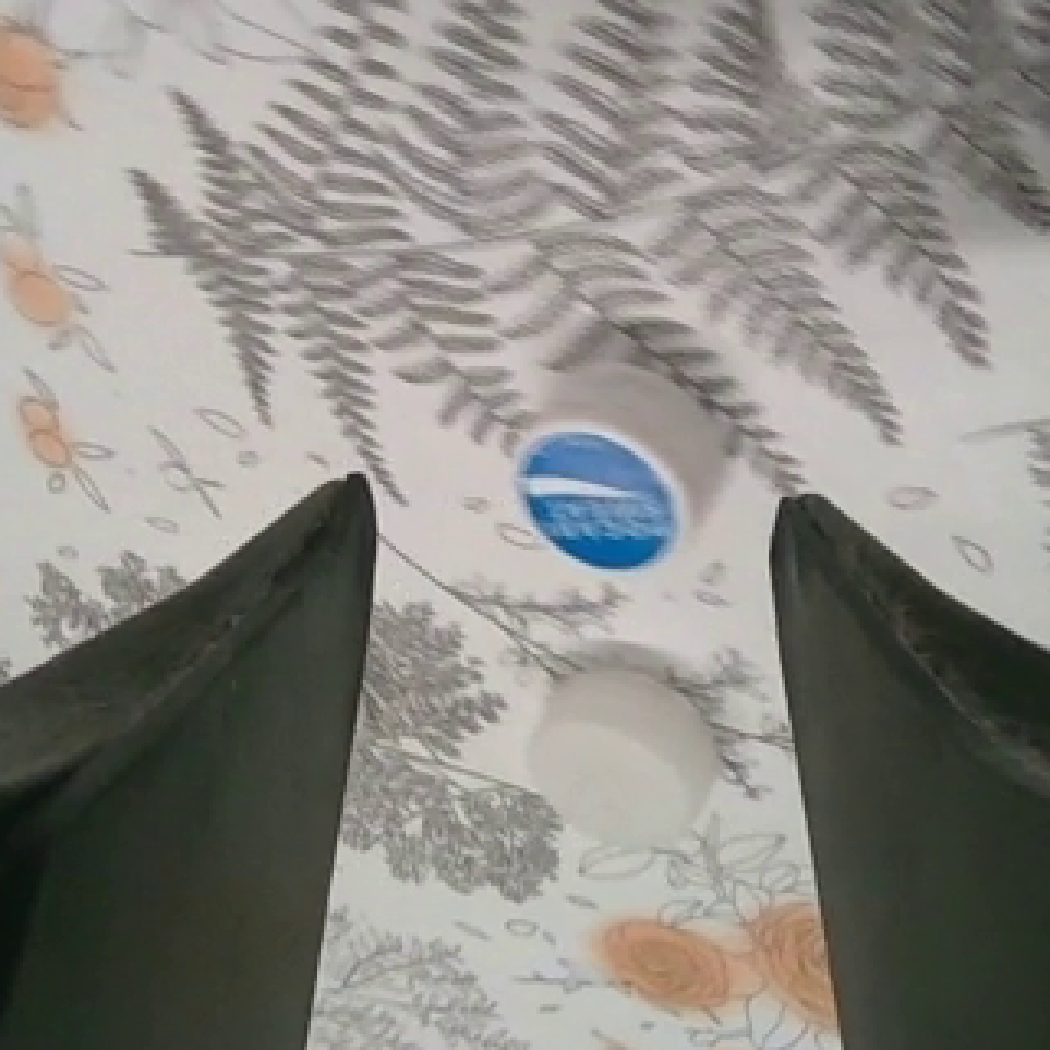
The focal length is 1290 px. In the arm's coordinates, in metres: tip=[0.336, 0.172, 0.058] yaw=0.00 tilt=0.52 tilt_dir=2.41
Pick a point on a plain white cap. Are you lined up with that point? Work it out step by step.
Plain white cap: at (619, 740)
Going straight down, the gripper lands at: (695, 338)
Offset right in the picture ≈ -0.007 m
Offset up in the picture ≈ -0.075 m
Picture right, in the arm's axes = (cos(yaw), sin(yaw)) = (cos(0.00), sin(0.00)) = (1.000, 0.000)
Picture up, in the arm's axes = (-sin(yaw), cos(yaw)) = (0.000, 1.000)
Move = offset right * picture right + offset up * picture up = -0.007 * (1.000, 0.000) + (-0.075) * (0.000, 1.000) = (-0.007, -0.075) m
Goal = tip + move = (0.336, 0.172) + (-0.007, -0.075) = (0.329, 0.097) m
Length of the move = sqrt((-0.007)^2 + (-0.075)^2) = 0.075 m
Lined up (within 0.02 m)? 0.075 >= 0.02, so no
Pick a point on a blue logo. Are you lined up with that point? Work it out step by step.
Blue logo: at (603, 495)
Going straight down, the gripper lands at: (695, 338)
Offset right in the picture ≈ -0.008 m
Offset up in the picture ≈ -0.021 m
Picture right, in the arm's axes = (cos(yaw), sin(yaw)) = (cos(0.00), sin(0.00)) = (1.000, 0.000)
Picture up, in the arm's axes = (-sin(yaw), cos(yaw)) = (0.000, 1.000)
Move = offset right * picture right + offset up * picture up = -0.008 * (1.000, 0.000) + (-0.021) * (0.000, 1.000) = (-0.008, -0.021) m
Goal = tip + move = (0.336, 0.172) + (-0.008, -0.021) = (0.328, 0.151) m
Length of the move = sqrt((-0.008)^2 + (-0.021)^2) = 0.022 m
Lined up (within 0.02 m)? 0.022 >= 0.02, so no
